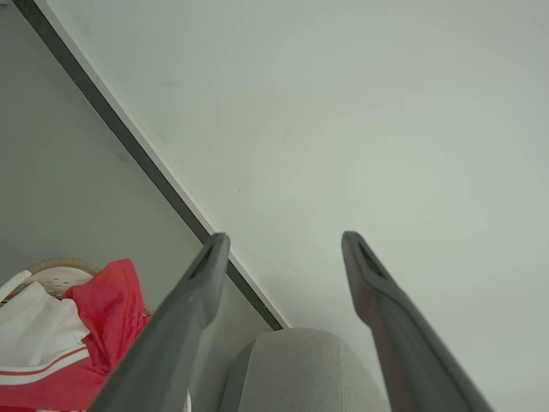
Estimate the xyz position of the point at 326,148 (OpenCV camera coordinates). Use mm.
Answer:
(119, -131, 641)

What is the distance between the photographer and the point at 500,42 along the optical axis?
49.0 centimetres

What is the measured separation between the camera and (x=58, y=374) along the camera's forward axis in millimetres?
312

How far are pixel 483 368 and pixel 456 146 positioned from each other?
95.2cm

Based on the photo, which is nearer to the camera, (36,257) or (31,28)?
(36,257)

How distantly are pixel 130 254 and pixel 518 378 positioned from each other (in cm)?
145.9

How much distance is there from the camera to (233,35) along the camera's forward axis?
1.796ft

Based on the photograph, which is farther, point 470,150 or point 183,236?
point 183,236

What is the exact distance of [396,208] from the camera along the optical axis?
69.6cm

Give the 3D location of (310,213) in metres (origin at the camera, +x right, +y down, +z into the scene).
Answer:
(0.095, 0.021, 0.739)

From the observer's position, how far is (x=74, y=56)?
588mm

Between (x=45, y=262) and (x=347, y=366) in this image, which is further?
(x=347, y=366)

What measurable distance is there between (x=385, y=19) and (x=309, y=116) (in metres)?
0.216

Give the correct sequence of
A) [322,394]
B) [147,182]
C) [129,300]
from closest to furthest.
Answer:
[129,300], [322,394], [147,182]

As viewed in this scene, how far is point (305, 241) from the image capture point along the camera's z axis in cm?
78.9

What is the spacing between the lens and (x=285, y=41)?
54.2cm

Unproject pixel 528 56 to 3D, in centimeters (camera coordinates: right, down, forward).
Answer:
(46.8, -27.6, 49.3)

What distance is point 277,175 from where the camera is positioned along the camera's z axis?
2.269 feet

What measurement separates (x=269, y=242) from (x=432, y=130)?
49.1 cm

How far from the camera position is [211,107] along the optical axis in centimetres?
62.6

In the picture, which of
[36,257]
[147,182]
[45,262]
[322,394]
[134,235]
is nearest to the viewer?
[45,262]

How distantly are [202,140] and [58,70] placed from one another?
0.335 meters

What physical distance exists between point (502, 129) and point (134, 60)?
2.572 feet
